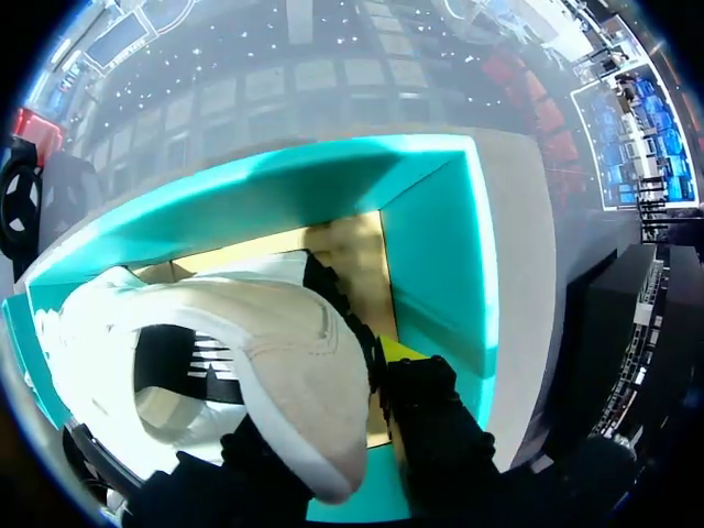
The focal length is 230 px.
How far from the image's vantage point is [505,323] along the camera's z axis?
0.821 feet

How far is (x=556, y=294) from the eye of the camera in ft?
0.88

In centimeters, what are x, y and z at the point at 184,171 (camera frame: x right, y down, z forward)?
(-17.9, -8.5, 18.2)

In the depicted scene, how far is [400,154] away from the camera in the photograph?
0.07 m

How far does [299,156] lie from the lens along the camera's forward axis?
0.219 ft

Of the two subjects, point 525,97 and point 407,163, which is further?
point 525,97

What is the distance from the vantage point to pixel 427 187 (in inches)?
4.36

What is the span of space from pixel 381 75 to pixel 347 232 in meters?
0.19

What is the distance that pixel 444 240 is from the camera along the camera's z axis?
0.11m

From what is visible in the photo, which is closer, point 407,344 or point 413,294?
point 413,294

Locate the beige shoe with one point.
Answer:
(221, 364)

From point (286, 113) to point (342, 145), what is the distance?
17.8 cm

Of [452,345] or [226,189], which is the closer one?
[226,189]

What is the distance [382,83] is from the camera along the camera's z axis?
0.21 metres

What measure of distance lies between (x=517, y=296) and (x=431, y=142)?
275 millimetres

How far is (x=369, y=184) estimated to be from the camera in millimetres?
108

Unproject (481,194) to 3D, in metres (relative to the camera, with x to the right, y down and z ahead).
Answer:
(0.047, -0.022, 0.077)

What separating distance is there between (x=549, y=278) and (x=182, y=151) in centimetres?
50.8
